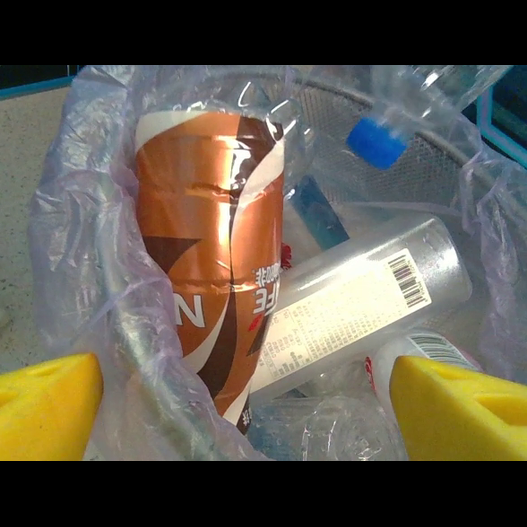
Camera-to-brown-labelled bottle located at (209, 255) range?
119 mm.
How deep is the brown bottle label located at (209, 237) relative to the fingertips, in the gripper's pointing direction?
38 mm.
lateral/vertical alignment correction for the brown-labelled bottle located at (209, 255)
12 mm to the left; 16 mm up.
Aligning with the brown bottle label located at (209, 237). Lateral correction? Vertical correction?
12 mm to the left; 22 mm up.
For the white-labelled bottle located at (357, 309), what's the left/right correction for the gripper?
57 mm to the right.
